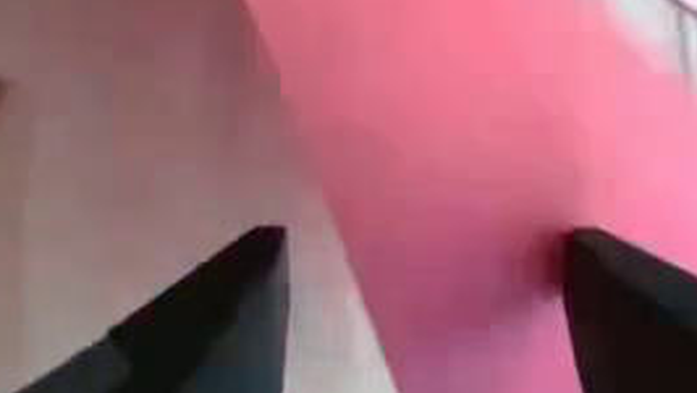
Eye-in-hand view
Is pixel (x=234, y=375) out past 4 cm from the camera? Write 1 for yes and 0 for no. 1
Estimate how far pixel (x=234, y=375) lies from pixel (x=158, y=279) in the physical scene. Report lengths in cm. Roughly 10.6 cm
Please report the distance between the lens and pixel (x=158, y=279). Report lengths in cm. Roughly 17.6 cm
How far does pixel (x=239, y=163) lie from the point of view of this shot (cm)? Roughly 19.6 cm
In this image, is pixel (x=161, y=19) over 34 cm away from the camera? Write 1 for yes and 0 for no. 0
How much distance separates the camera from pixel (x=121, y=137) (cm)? Roughly 17.3 cm
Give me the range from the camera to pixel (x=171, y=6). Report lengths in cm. Roughly 18.6 cm
